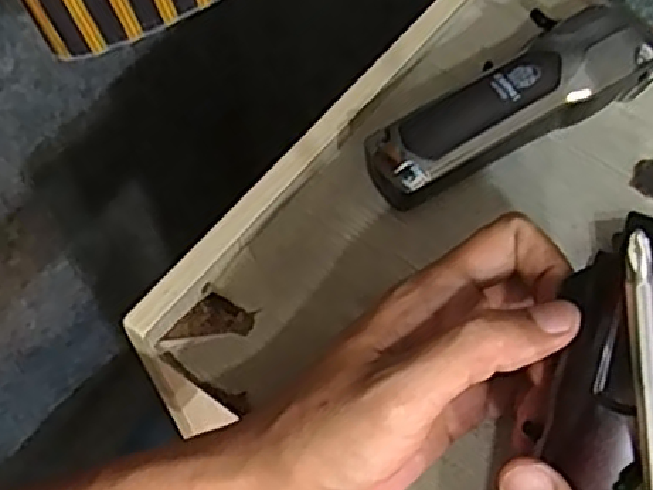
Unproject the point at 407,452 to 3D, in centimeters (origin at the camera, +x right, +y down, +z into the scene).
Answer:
(2.7, 6.9, 27.2)

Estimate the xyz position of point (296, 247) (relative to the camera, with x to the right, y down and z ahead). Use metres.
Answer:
(-0.014, 0.001, 0.396)

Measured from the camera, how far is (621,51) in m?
0.399

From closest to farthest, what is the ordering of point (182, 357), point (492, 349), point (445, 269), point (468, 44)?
point (492, 349)
point (445, 269)
point (182, 357)
point (468, 44)

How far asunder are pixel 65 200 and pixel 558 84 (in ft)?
1.477

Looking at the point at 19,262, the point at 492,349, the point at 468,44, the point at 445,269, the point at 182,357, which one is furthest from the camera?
the point at 19,262

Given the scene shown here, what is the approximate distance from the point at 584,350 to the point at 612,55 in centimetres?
18.6

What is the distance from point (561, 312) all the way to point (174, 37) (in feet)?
1.691

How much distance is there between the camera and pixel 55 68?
620 millimetres

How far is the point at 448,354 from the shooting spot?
10.48 inches

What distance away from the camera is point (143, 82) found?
0.711 m

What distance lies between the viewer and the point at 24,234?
67.8 cm

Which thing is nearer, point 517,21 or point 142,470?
point 142,470

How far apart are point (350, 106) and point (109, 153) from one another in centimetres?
36.2

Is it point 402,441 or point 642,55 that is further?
point 642,55

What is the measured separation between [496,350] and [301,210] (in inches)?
6.43

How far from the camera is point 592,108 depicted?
16.11 inches

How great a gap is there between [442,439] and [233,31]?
0.506m

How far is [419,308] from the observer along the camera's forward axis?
293mm

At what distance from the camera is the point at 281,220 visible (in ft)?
1.322

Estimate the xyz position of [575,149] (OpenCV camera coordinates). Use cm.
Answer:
(12.5, -4.8, 41.7)

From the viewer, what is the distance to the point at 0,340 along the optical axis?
2.380ft

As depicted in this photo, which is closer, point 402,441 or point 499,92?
point 402,441
